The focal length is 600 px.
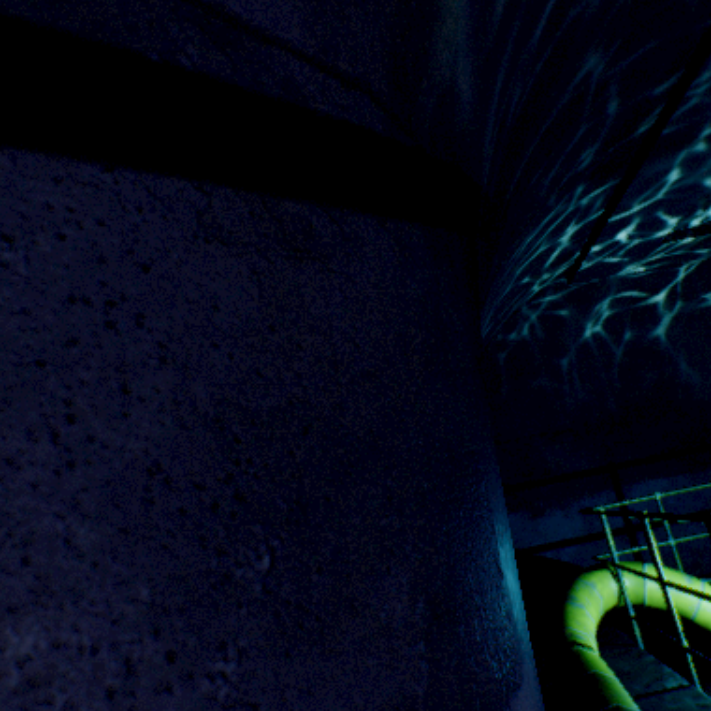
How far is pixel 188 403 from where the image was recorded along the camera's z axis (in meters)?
0.60

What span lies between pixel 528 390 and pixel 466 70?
742cm

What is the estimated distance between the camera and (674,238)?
6106mm

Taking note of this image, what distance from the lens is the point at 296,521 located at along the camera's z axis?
2.16 ft

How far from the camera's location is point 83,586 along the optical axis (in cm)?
52

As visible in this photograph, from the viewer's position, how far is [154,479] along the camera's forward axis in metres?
0.57

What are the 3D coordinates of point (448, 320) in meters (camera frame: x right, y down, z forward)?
(0.17, -0.06, 1.05)

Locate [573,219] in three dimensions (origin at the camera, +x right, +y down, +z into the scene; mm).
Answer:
(1981, -1237, 5184)

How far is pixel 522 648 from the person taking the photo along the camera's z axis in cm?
115

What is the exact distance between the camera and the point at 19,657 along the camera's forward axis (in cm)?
49

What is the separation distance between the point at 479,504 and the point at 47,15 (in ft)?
2.89

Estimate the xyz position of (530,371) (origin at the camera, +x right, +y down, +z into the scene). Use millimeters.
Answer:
(2440, 192, 8120)

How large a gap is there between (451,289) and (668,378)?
8.22 m

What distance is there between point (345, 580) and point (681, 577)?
20.8ft

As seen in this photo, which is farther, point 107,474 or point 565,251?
point 565,251

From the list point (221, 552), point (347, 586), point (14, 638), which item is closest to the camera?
point (14, 638)

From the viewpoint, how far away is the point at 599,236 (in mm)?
5622

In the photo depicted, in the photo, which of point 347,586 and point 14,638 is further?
point 347,586

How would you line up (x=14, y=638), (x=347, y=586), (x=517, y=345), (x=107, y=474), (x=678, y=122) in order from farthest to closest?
(x=517, y=345), (x=678, y=122), (x=347, y=586), (x=107, y=474), (x=14, y=638)

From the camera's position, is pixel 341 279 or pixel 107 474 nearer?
pixel 107 474

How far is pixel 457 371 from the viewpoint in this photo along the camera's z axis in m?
1.05

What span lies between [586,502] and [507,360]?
87.8 inches

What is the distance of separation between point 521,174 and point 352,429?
2.47 m
